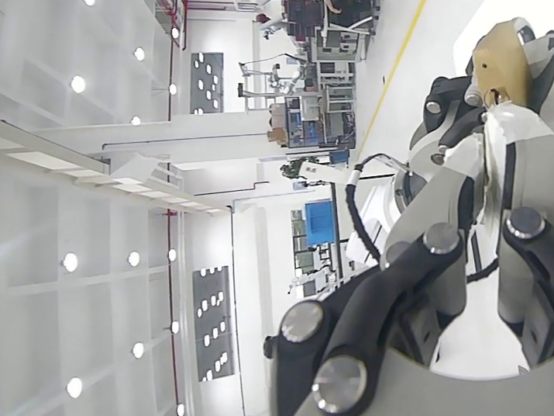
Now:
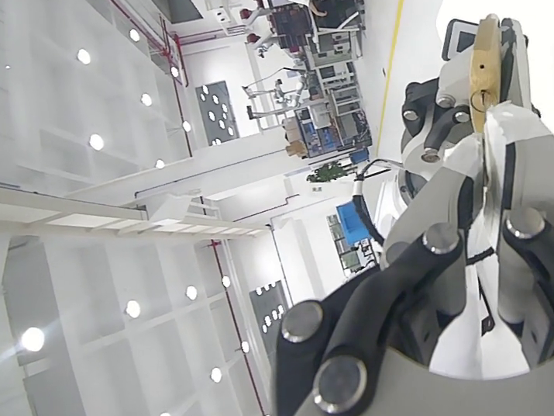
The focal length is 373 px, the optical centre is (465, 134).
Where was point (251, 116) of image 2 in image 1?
[240, 93]
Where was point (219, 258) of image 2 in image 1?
[171, 229]
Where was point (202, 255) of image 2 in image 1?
[154, 223]
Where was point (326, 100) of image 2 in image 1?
[319, 94]
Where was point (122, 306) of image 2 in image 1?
[60, 257]
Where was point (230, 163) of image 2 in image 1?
[207, 135]
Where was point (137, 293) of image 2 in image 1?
[78, 247]
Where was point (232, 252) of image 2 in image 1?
[185, 226]
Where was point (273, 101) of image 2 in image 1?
[266, 83]
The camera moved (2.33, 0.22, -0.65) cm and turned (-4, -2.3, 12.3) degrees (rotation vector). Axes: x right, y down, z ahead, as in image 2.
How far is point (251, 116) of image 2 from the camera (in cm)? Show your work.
Same point in image 1: (240, 93)
Lens distortion: too large to triangulate
Depth by eye ≈ 608.2 cm
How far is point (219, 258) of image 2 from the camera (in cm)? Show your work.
Same point in image 1: (171, 229)
Lens distortion: too large to triangulate
Depth by eye ≈ 591.2 cm
